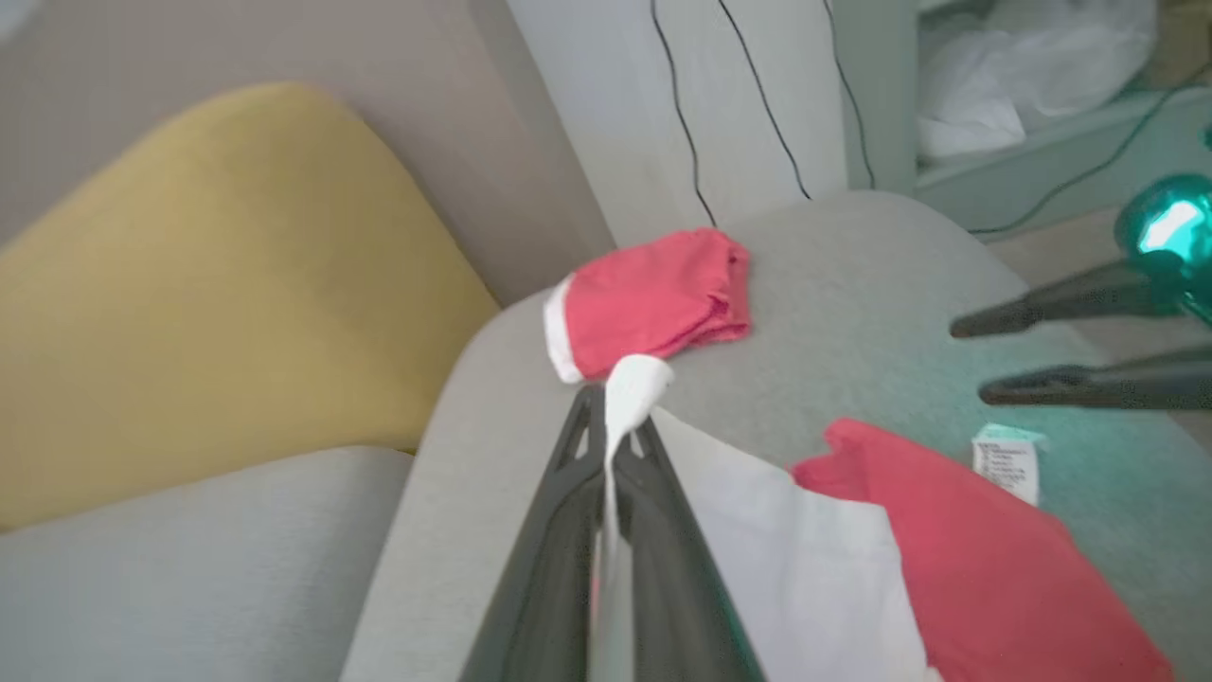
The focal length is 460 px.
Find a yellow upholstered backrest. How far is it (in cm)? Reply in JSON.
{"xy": [246, 301], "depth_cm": 47.4}
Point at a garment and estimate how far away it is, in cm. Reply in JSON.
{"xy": [654, 299], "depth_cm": 36.5}
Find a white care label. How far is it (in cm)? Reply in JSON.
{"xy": [1004, 457], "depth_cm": 20.8}
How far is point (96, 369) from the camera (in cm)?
53.9
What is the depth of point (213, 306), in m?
0.476
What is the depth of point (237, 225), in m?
0.440
